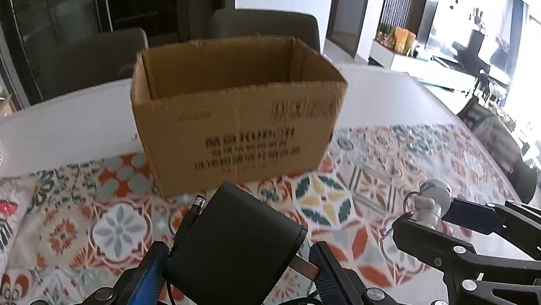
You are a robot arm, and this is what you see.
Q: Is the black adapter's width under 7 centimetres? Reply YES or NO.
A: YES
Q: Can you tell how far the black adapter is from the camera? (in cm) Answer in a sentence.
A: The estimated depth of the black adapter from the camera is 9.6 centimetres.
